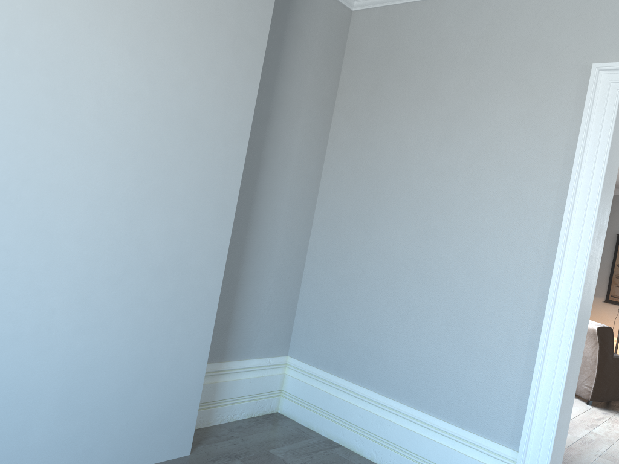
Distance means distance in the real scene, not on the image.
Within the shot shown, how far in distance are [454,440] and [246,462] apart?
1.05 metres

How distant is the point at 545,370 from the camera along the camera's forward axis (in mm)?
2472

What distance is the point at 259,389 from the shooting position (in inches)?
130

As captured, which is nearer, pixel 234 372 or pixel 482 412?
pixel 482 412

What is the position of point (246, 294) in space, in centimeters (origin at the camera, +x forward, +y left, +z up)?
(316, 37, -39)

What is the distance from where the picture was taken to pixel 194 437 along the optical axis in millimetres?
2855

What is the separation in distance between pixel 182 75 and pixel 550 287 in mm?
1912

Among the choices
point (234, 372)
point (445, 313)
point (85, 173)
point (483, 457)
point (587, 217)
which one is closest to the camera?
point (85, 173)

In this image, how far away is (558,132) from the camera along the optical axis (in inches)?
101

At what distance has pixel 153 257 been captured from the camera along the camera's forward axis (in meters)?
2.33

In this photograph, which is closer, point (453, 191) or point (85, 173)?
point (85, 173)

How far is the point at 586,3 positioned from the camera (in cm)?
257

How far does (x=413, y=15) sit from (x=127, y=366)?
8.18ft

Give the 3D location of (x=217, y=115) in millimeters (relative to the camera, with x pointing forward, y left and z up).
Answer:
(2472, 425, 521)

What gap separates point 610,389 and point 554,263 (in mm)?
3499

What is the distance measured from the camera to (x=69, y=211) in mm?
2026

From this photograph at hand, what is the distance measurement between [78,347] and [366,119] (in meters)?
2.09

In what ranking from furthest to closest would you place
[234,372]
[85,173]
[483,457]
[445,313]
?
[234,372] > [445,313] > [483,457] > [85,173]

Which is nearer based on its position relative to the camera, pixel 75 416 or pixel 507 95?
pixel 75 416

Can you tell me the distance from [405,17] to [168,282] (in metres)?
2.11

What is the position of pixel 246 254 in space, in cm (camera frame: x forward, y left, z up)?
(311, 37, -15)

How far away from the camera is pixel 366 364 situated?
10.3 feet

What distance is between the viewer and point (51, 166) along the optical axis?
195 centimetres
